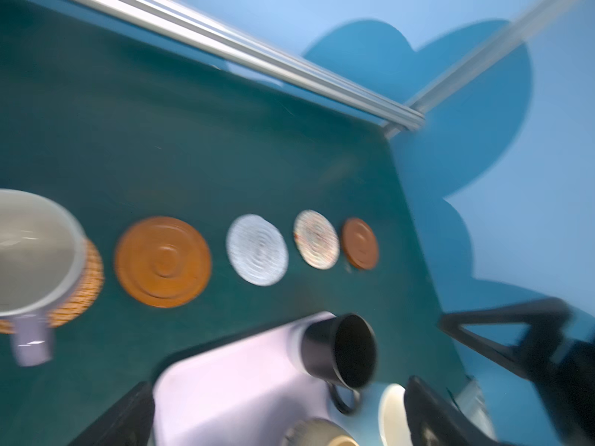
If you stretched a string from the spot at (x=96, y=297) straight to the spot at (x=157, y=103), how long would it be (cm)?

26.8

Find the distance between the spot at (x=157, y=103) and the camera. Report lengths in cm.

36.9

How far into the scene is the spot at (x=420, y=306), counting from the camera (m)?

0.635

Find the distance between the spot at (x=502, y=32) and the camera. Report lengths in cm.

60.4

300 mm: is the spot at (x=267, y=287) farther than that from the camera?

Yes

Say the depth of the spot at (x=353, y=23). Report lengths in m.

0.487

